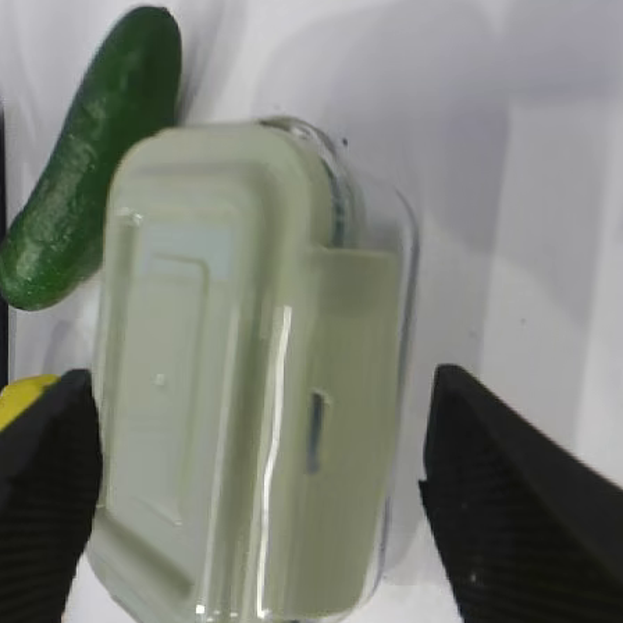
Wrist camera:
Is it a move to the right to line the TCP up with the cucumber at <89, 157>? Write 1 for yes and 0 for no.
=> 0
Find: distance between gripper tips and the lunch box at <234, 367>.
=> 0.046m
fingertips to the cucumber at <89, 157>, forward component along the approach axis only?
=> 0.181m
